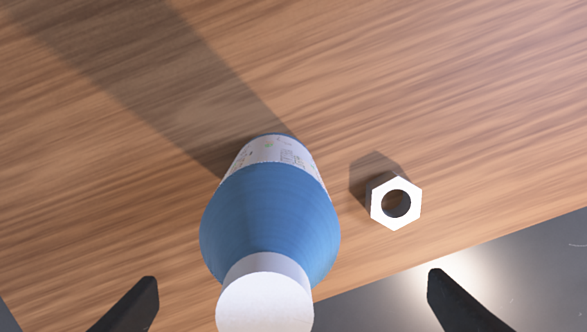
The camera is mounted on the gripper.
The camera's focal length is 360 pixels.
What's the range from the camera to the nut at (399, 211)?
(A) 43cm
(B) 29cm
(C) 20cm
B
Depth reading at the bottle at (270, 227)?
(A) 23cm
(B) 40cm
(C) 13cm
C
Order the spot at (254, 36) and the spot at (419, 307) by distance to the camera: which is closest?
(A) the spot at (419, 307)
(B) the spot at (254, 36)
B
What depth would a depth sensor at the camera report for the spot at (92, 21)?
(A) 26cm
(B) 16cm
(C) 44cm
A
Give the 3D distance separating the nut at (399, 211) and the spot at (314, 185).
(A) 46cm
(B) 27cm
(C) 16cm
(D) 9cm
C
I need to know: is the spot at (314, 185) over 22cm from the camera?
(A) No
(B) Yes
A
Distance of the spot at (439, 124) from the lens?
(A) 29cm
(B) 125cm
(C) 60cm
(D) 260cm
A
Does the gap between the lens and the spot at (406, 265) exceed 23cm?
(A) No
(B) Yes
B
